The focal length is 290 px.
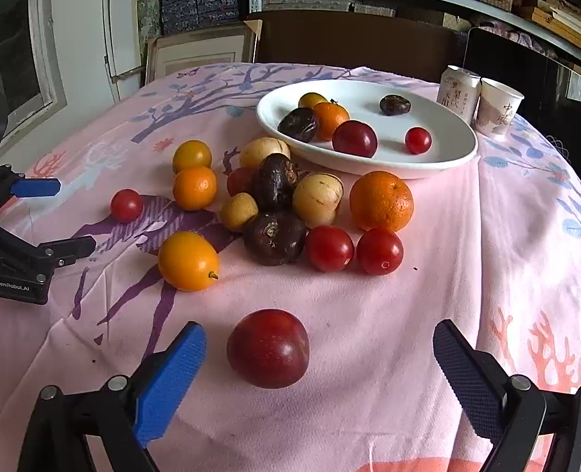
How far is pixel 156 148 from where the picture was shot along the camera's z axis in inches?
12.29

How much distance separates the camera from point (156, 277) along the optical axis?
182 mm

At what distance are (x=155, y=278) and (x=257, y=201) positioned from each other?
0.091m

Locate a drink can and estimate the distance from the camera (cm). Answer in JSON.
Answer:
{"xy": [457, 93], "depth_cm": 32.1}

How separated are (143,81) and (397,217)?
5.496 ft

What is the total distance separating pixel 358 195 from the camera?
190mm

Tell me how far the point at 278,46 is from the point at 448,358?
1.298m

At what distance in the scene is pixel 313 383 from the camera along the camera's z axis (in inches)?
5.07

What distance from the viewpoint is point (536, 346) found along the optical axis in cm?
12.2

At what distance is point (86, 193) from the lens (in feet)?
0.850

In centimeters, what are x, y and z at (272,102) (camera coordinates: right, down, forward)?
(-2.5, -16.4, 32.4)

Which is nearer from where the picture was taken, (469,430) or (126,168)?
(469,430)

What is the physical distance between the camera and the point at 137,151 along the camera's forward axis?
0.313 metres

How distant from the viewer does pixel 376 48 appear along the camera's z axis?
927 mm

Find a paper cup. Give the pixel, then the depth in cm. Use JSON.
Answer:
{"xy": [498, 111], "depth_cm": 30.3}

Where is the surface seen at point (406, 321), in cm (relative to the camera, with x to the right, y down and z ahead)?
(6.6, 5.0, 15.1)

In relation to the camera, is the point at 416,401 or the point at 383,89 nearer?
the point at 416,401

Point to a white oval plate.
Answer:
(449, 155)

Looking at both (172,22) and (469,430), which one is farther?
(172,22)

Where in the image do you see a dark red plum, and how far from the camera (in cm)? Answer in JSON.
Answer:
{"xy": [268, 348], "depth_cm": 11.2}

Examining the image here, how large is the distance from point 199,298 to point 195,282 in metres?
0.016
